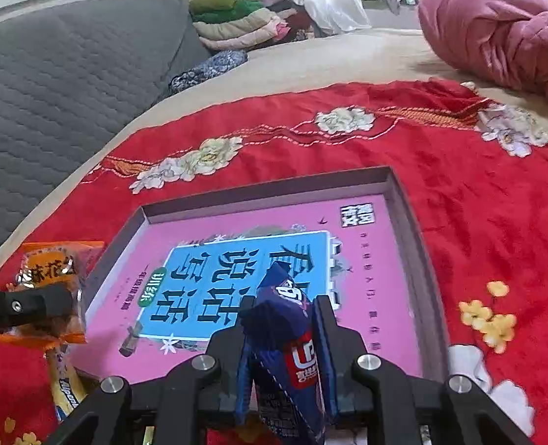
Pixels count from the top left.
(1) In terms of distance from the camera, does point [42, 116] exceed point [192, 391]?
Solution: Yes.
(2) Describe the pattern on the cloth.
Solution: floral pattern
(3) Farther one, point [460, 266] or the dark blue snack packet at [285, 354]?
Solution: Point [460, 266].
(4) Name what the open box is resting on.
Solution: a red patterned cloth
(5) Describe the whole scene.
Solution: Black gripper fingers hold a dark blue packet in front of an open, shallow box with a pink and blue printed interior. The box sits on a red cloth, with an orange packet at the left edge held by another dark gripper. Folded fabrics are piled in the background.
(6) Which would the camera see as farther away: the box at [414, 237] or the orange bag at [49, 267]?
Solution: The box.
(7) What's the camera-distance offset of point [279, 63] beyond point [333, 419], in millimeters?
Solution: 987 mm.
